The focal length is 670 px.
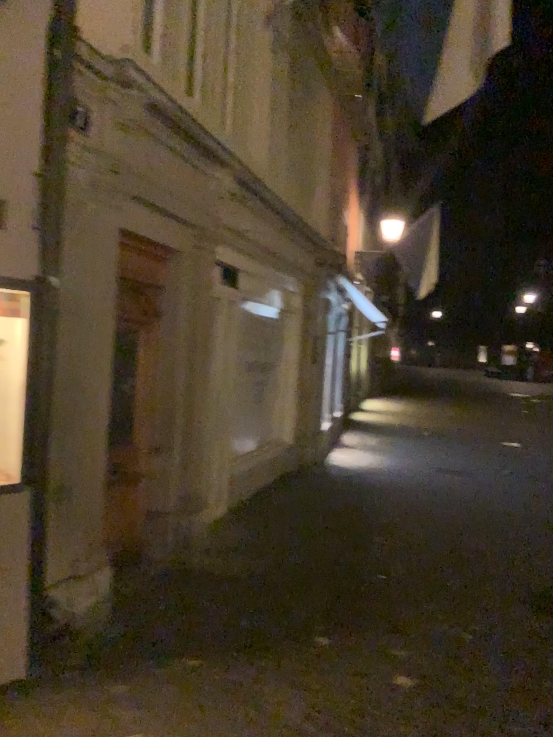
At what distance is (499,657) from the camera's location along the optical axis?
393cm

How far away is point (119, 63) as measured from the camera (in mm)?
3558

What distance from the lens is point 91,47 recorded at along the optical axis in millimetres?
3422

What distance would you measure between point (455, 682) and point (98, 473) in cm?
231

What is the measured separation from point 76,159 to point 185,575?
3.00 meters

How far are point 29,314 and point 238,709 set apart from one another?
210 centimetres

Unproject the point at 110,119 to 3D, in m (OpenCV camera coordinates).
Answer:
(-0.91, -1.36, 3.66)

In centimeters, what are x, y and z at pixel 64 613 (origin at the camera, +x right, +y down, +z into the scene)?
(-117, 135, 368)

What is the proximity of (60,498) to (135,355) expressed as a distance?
1.59 m

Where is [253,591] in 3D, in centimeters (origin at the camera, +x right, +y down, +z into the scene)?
(-16, 158, 472)

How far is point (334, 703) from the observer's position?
3.25 m

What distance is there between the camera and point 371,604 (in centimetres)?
466

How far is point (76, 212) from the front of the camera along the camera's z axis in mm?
3466

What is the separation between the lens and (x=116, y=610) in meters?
4.15

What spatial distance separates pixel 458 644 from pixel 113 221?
3299 mm

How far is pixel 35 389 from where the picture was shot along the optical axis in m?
3.21

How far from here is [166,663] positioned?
3.52 meters
